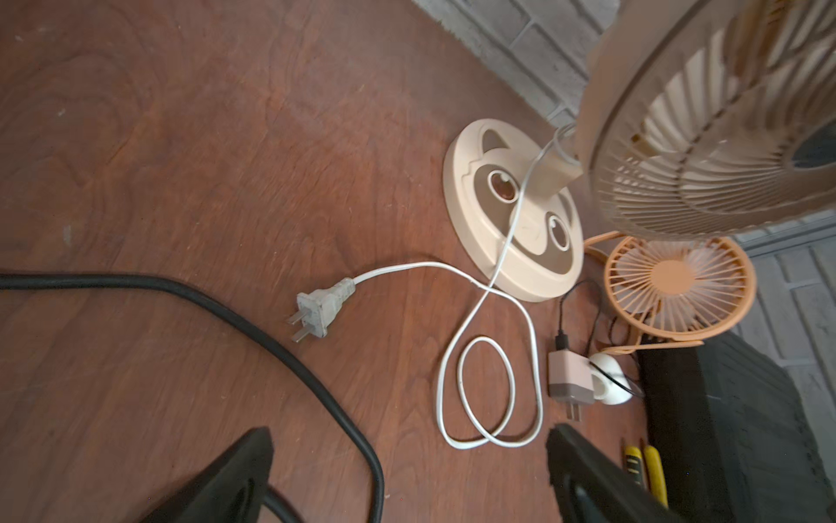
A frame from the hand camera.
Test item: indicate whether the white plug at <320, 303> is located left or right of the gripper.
left
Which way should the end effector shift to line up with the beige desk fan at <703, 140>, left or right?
right
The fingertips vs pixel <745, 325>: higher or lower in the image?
lower
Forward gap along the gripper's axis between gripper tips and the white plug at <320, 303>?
8.9 cm
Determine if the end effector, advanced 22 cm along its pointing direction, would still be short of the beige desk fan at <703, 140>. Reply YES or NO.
NO
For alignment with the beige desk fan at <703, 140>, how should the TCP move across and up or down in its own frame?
right: 16.9 cm, up: 7.4 cm
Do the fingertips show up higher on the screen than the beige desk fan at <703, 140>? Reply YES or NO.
NO
